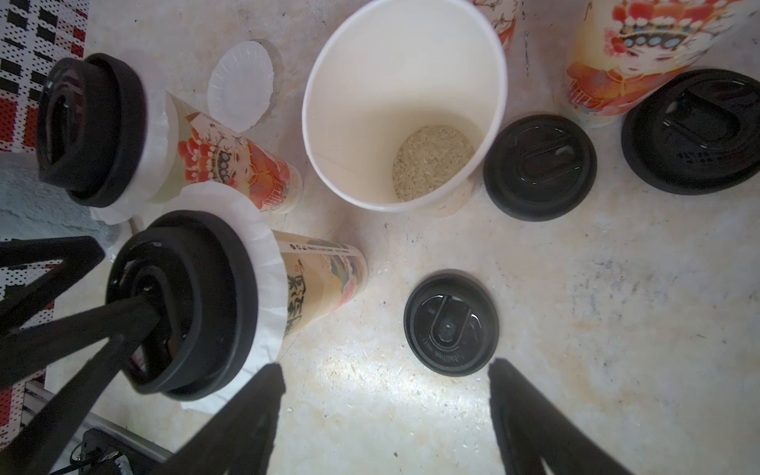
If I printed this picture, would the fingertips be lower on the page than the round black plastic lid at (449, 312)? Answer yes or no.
Yes.
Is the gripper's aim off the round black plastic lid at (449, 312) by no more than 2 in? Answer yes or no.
No.
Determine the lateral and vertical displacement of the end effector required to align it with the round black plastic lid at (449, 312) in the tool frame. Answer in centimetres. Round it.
right by 6, then down by 8
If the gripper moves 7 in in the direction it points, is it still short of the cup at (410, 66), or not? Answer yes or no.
No.
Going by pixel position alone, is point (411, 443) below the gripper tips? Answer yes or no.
Yes.
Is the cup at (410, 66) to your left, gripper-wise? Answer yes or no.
No.
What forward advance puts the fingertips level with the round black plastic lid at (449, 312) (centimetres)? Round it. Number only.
13
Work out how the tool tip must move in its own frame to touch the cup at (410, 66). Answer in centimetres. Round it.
right by 1, then up by 10, then forward by 11
